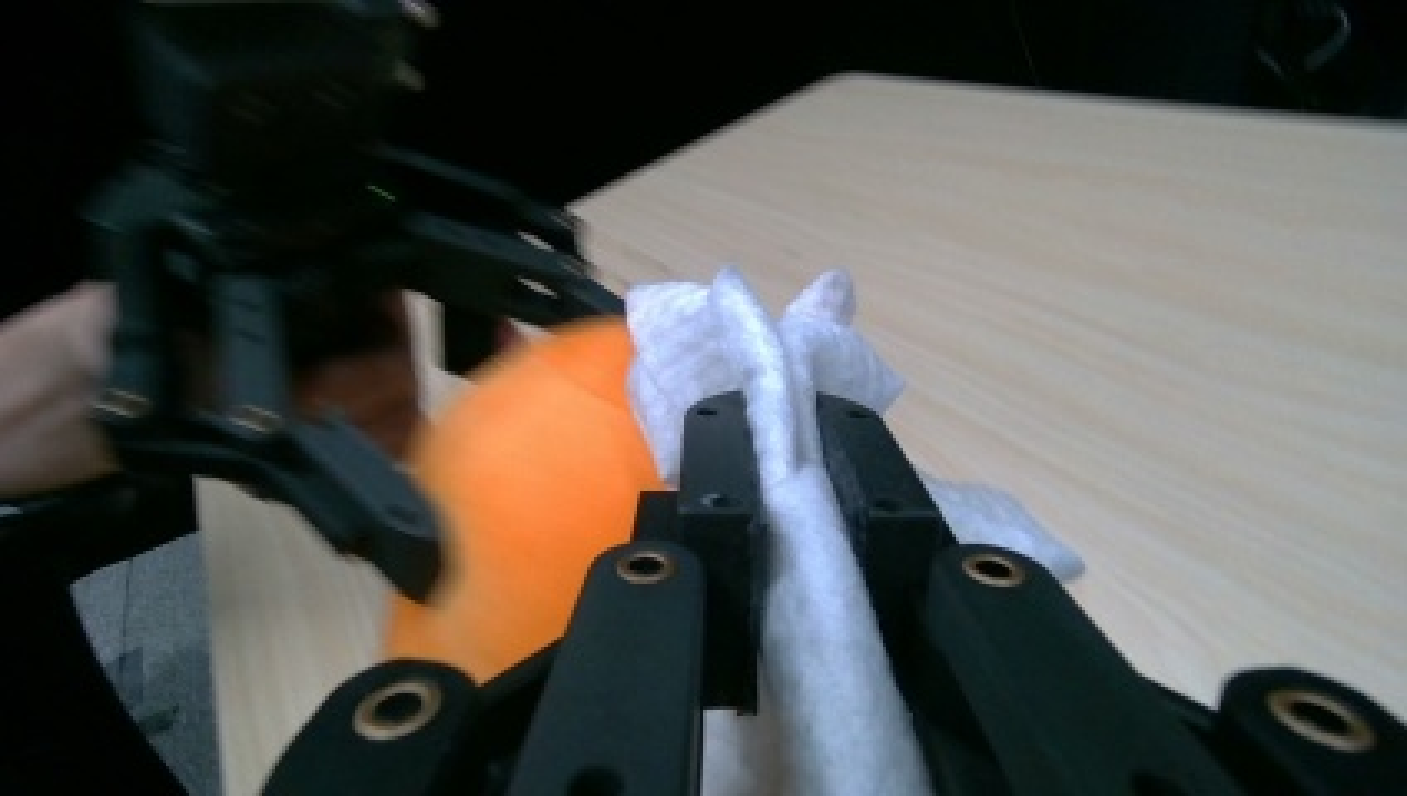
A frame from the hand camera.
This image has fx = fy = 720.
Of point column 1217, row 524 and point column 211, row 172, point column 1217, row 524 is lower.
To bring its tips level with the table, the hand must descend 12.9 cm.
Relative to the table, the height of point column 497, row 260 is 13.3 cm.
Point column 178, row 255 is 16.0 cm above the table.
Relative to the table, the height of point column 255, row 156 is 17.2 cm.
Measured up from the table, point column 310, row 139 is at 17.0 cm.
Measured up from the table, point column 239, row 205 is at 16.4 cm.
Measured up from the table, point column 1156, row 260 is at 0.0 cm.
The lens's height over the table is 20.3 cm.
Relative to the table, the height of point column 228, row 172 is 17.1 cm.
